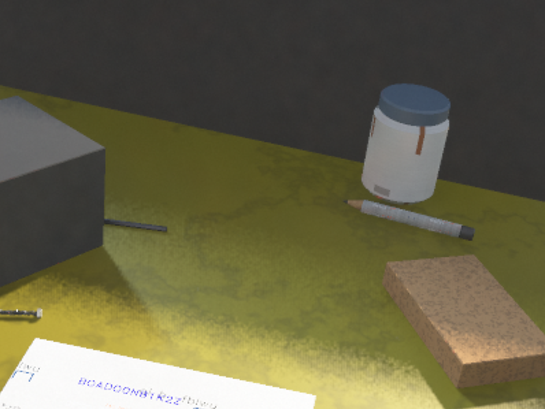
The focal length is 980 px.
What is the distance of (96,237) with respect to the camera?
0.77 meters

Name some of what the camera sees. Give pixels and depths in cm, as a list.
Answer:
- marker (412, 219): 86.2 cm

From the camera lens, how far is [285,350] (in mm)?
692

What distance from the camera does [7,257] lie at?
71.0 cm

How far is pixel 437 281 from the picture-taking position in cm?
75.4

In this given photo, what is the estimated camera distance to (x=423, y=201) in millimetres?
911

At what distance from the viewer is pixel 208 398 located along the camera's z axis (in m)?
0.54

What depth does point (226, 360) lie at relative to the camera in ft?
2.21
